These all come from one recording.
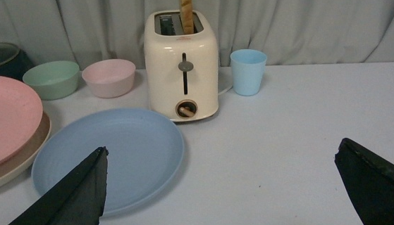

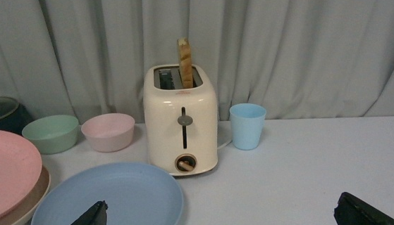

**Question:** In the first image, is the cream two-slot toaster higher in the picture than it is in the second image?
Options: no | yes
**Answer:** yes

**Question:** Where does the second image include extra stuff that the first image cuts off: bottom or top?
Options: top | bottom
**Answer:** top

